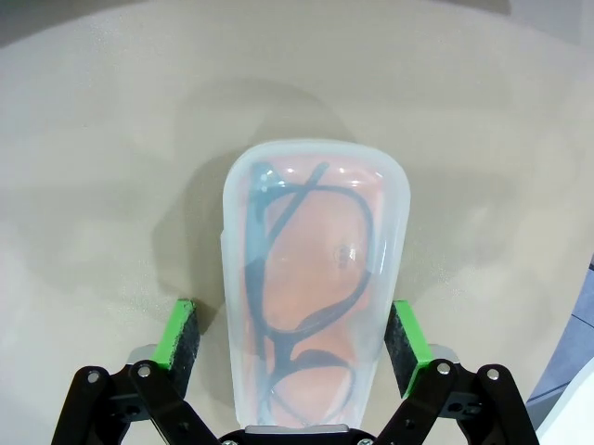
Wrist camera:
Q: Is the pink case at (316, 279) at less than 2.7 inches from the camera? True or false?
A: false
Q: Point (314, 216) — depth? No need to be exact.
A: about 5 inches
Q: Is point (21, 274) farther from the camera than point (124, 96), or is it the other way around?
A: point (21, 274)
Q: Depth estimate for point (311, 260), please. No need to be exact.
A: about 5 inches
Q: What's the camera depth reading for point (342, 101)? No need to be exact.
A: about 5 inches
